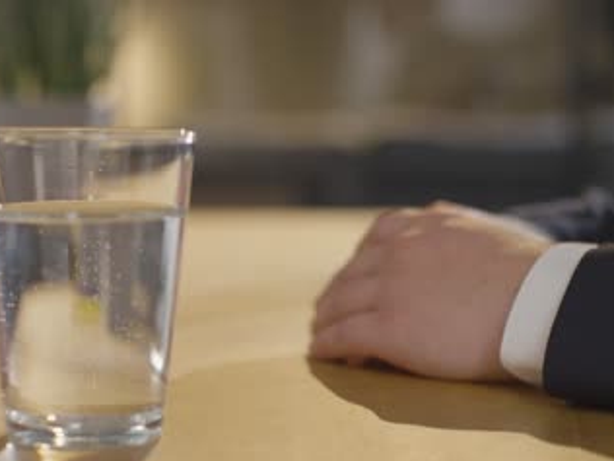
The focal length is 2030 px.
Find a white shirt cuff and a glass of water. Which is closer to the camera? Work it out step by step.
White shirt cuff: pixel (539, 310), depth ~ 94.0 cm
Glass of water: pixel (84, 277), depth ~ 80.9 cm
Comparison: 80.9 < 94.0
Answer: glass of water
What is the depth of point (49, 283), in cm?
80.9
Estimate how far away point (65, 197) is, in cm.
81.3
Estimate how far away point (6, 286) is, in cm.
81.9
